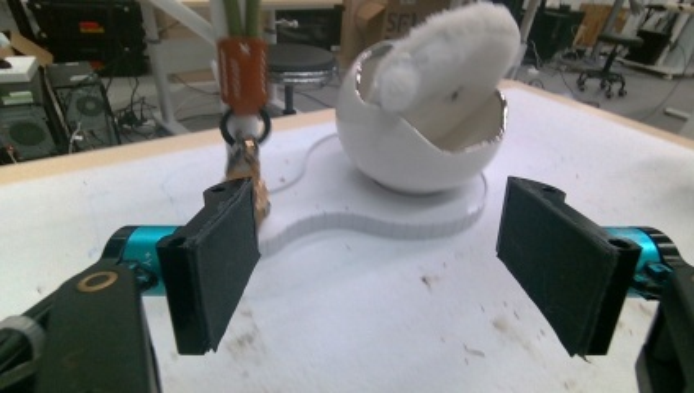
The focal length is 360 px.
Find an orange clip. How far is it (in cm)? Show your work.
Pixel: (241, 51)
Edges: (242, 38), (242, 115)
Apparent size = 115 - 38 = 77 px
True size ≈ 4.0 cm
Depth = focal length × true size / apparent size = 360 × 4.0 / 77 = 18.7 cm
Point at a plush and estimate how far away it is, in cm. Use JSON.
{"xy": [442, 69], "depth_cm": 22.0}
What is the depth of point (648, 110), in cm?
274.1
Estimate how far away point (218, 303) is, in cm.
7.8
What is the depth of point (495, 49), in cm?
23.9
